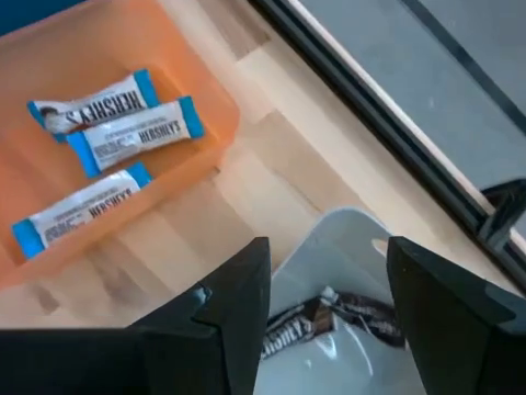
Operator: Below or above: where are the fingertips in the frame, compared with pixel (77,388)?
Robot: Above
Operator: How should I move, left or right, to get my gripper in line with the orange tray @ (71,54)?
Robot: Left!
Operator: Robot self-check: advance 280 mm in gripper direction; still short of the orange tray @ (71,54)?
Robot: no
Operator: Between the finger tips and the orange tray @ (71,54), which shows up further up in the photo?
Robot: The orange tray @ (71,54)
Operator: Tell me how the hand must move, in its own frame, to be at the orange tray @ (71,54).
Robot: 175 mm left, then 61 mm up, then 170 mm forward
